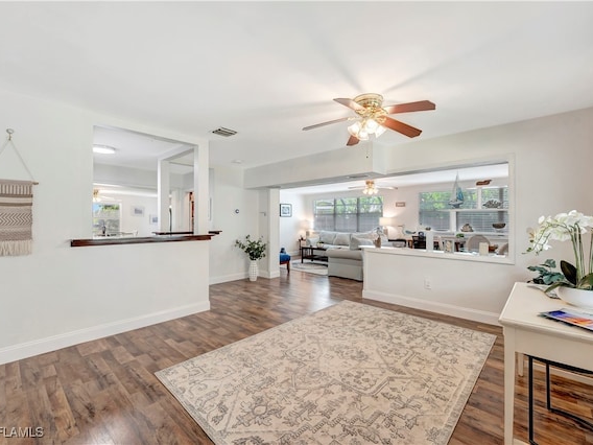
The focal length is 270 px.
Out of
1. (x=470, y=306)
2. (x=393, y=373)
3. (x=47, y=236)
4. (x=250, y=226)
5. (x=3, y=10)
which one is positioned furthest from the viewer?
(x=250, y=226)

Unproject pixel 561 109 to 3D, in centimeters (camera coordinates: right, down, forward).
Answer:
(276, -118, 275)

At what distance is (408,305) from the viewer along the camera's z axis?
3.98m

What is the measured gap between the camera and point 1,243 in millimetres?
2531

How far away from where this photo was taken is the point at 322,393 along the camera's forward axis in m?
2.01

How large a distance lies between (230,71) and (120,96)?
48.8 inches

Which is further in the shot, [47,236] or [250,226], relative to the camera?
[250,226]

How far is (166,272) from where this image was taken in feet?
11.8

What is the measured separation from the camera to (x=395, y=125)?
2.52 m

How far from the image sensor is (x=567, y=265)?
1.52 meters

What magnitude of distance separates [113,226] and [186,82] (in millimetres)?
8700

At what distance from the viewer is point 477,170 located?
6.36m

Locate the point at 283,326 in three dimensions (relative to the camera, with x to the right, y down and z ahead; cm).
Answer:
(-15, 125, 330)

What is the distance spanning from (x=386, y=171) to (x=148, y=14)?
11.6ft

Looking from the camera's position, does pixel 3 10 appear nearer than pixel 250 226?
Yes

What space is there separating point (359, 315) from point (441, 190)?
6119mm

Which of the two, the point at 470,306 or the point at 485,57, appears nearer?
the point at 485,57

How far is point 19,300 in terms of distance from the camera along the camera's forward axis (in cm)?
264

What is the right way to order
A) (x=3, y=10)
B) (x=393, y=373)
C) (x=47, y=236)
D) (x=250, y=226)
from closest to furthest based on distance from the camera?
1. (x=3, y=10)
2. (x=393, y=373)
3. (x=47, y=236)
4. (x=250, y=226)

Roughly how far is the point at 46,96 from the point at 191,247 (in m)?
2.13

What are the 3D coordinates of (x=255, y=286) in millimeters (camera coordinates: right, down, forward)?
(-794, 1249, 5356)

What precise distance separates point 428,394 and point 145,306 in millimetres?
3155

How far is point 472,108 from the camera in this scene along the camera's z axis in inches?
108
